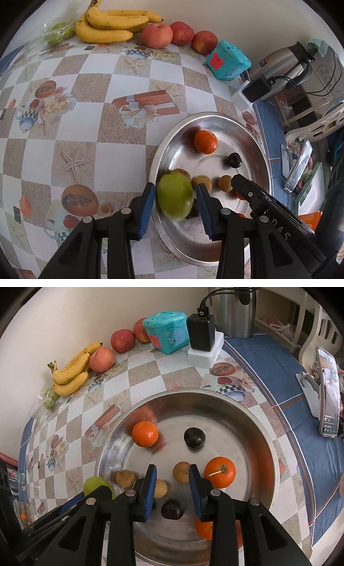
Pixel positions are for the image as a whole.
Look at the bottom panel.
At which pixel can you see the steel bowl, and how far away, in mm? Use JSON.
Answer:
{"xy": [267, 437], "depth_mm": 124}

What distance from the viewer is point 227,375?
0.204m

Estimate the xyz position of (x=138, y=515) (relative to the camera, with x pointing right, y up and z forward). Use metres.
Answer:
(-0.019, -0.047, 0.064)

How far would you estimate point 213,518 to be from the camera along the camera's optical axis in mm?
64

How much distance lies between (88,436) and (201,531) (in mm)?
251

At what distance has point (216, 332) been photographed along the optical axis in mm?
217

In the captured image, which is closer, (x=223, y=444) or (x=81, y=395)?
(x=223, y=444)

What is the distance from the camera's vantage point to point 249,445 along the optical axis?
14.6cm

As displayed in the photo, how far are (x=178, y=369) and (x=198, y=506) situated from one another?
0.232 m

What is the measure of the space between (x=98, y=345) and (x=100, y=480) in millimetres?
366

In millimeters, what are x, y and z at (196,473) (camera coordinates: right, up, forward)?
(21, -32, 103)

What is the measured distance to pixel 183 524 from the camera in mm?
141

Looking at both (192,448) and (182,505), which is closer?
(182,505)

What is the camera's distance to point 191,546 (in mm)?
122

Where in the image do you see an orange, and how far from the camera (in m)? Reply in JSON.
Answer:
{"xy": [145, 434], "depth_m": 0.166}

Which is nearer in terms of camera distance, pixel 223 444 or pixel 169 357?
pixel 223 444

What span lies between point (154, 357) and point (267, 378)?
0.805 ft

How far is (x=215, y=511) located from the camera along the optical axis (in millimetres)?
65

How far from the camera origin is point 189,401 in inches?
6.92
